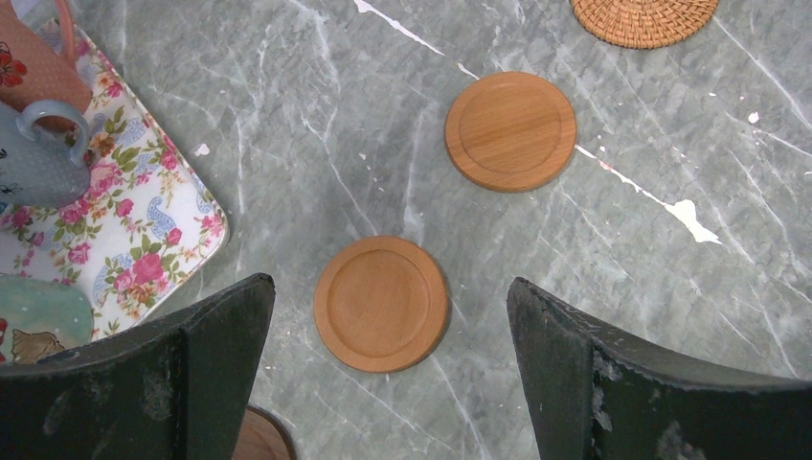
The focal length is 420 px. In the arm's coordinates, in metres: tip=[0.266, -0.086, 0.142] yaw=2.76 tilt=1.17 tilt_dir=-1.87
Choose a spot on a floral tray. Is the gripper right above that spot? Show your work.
Floral tray: at (123, 244)
Spot straight below the gripper: (431, 311)
Gap right in the image ≈ -0.242 m
Gap up in the image ≈ 0.050 m
Image right, in the arm's axes = (cos(yaw), sin(yaw)) = (cos(2.76), sin(2.76)) = (-0.928, 0.372)
Image up, in the arm's axes = (-sin(yaw), cos(yaw)) = (-0.372, -0.928)
Move = gap right × image right + gap up × image up = -0.242 × (-0.928, 0.372) + 0.050 × (-0.372, -0.928) = (0.206, -0.136) m
Goal = tip + move = (0.266, -0.086) + (0.206, -0.136) = (0.472, -0.222) m
Length of the move = √(0.206² + (-0.136)²) = 0.247 m
Lined up (within 0.02 m)? 0.247 ≥ 0.02, so no
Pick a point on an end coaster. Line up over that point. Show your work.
End coaster: at (511, 117)
Spot straight below the gripper: (431, 311)
Gap right in the image ≈ 0.058 m
Gap up in the image ≈ 0.134 m
Image right, in the arm's axes = (cos(yaw), sin(yaw)) = (cos(2.76), sin(2.76)) = (-0.928, 0.372)
Image up, in the arm's axes = (-sin(yaw), cos(yaw)) = (-0.372, -0.928)
Move = gap right × image right + gap up × image up = 0.058 × (-0.928, 0.372) + 0.134 × (-0.372, -0.928) = (-0.104, -0.103) m
Goal = tip + move = (0.266, -0.086) + (-0.104, -0.103) = (0.162, -0.189) m
Length of the move = √((-0.104)² + (-0.103)²) = 0.146 m
Lined up before moving (within 0.02 m)? 0.146 ≥ 0.02, so no
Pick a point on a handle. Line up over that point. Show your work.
Handle: at (49, 107)
Spot straight below the gripper: (431, 311)
Gap right in the image ≈ -0.249 m
Gap up in the image ≈ 0.129 m
Image right, in the arm's axes = (cos(yaw), sin(yaw)) = (cos(2.76), sin(2.76)) = (-0.928, 0.372)
Image up, in the arm's axes = (-sin(yaw), cos(yaw)) = (-0.372, -0.928)
Move = gap right × image right + gap up × image up = -0.249 × (-0.928, 0.372) + 0.129 × (-0.372, -0.928) = (0.183, -0.212) m
Goal = tip + move = (0.266, -0.086) + (0.183, -0.212) = (0.449, -0.298) m
Length of the move = √(0.183² + (-0.212)²) = 0.280 m
Lined up before moving (within 0.02 m)? 0.280 ≥ 0.02, so no
